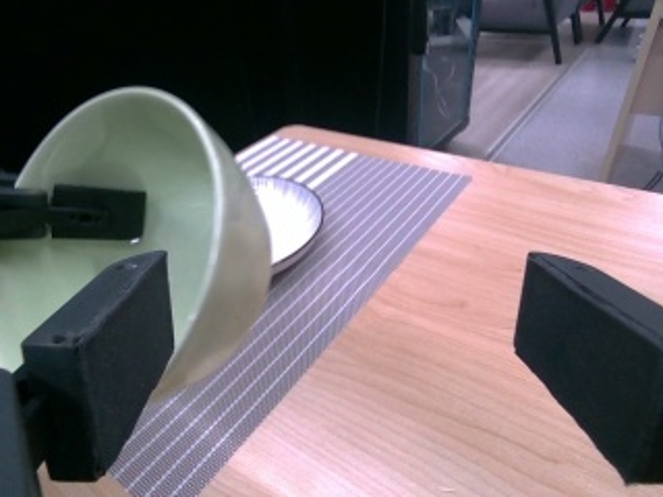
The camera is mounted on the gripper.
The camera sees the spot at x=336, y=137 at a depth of 25.3 inches.
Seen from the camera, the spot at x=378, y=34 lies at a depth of 51.9 inches.
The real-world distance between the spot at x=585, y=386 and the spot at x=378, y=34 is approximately 55.2 inches.
